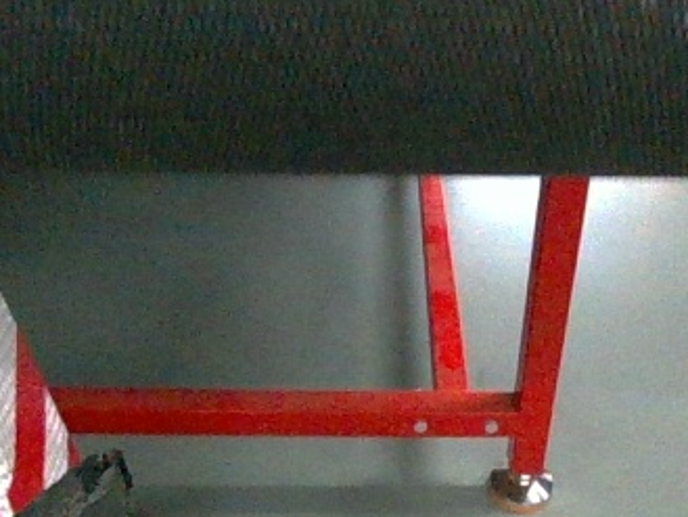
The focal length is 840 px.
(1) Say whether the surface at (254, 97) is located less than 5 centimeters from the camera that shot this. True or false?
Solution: false
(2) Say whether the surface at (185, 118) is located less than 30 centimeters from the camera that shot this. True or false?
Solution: true
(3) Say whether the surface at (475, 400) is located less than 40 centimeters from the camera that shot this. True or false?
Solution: false
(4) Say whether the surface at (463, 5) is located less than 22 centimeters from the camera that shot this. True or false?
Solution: true
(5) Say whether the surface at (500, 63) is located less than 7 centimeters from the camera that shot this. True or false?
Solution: false
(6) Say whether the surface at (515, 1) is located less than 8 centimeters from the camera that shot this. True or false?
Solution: false
